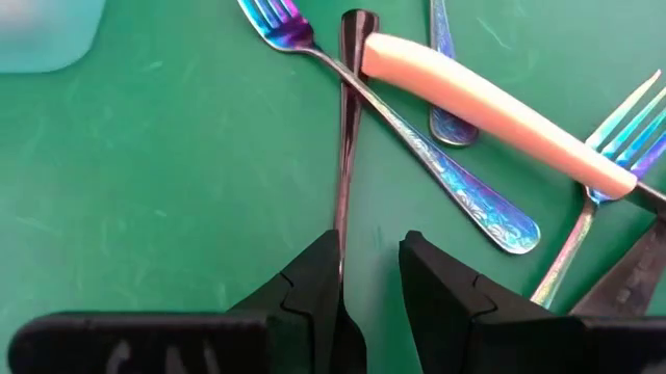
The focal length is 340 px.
The cream-handled fork @ (x=479, y=104), relative to the gripper: left side or right side? right
How far back from the lens is the rainbow fork @ (x=445, y=175) in inches? Roughly is fine. ~5 inches
fingers to the dark fork @ (x=349, y=125) how far
[inches] Roughly is fine. ~2 inches
Is the rainbow fork @ (x=445, y=175) located at the right of the gripper, in this picture? True or false? true
Along the approach axis only, how far from the fingertips to the cream-handled fork @ (x=479, y=104) in inches? Roughly is fine. ~1 inch
